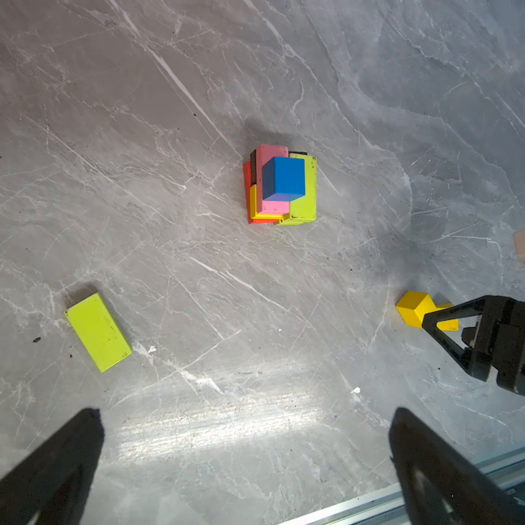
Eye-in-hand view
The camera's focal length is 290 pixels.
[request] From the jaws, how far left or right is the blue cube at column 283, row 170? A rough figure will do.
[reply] 0.04 metres to the right.
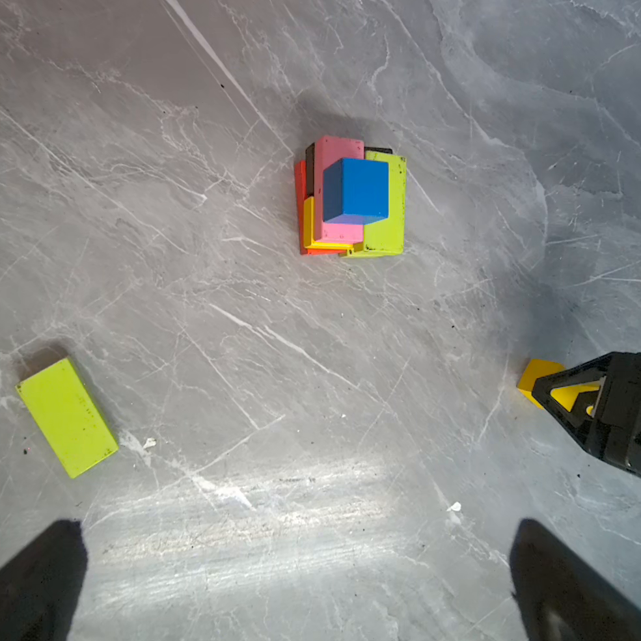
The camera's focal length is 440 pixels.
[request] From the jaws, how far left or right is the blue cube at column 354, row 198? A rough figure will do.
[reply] 0.03 metres to the right.
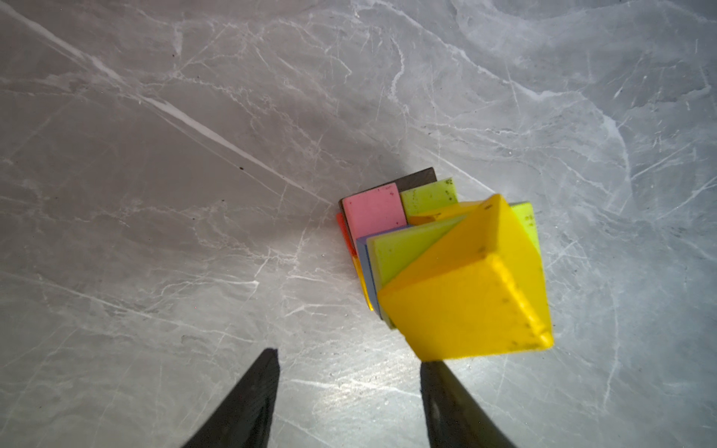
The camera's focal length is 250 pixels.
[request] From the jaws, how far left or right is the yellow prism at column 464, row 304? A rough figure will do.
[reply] 0.03 metres to the right.
